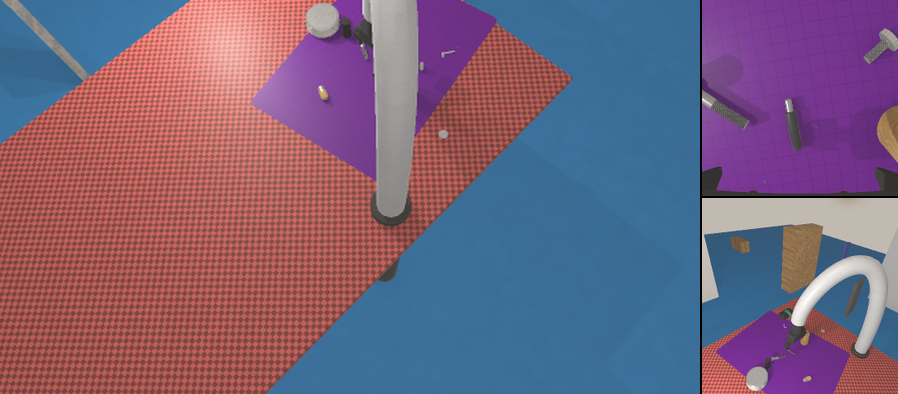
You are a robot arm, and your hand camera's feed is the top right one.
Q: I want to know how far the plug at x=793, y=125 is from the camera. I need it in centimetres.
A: 19.4 centimetres.
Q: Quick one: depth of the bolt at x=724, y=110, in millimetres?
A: 191 millimetres.
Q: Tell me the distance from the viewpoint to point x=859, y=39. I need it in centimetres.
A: 19.1 centimetres.
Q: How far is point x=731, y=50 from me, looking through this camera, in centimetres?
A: 19.4 centimetres.
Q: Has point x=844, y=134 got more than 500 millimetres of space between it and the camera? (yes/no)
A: No.
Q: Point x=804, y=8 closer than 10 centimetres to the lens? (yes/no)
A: No.
